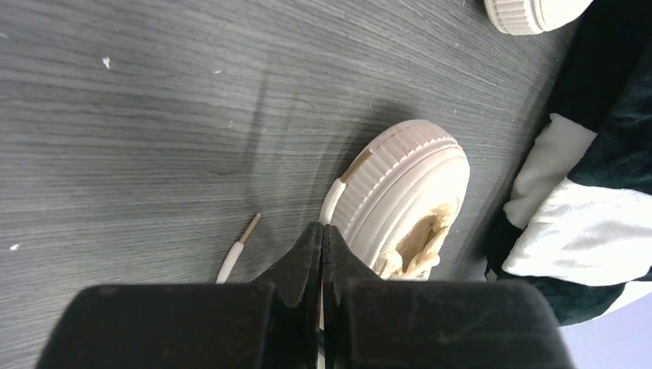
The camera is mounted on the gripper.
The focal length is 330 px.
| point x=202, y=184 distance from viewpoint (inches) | 5.9 |
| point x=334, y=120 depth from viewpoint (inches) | 7.1 |
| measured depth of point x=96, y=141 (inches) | 4.5 |
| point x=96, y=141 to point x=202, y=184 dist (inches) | 1.8 |
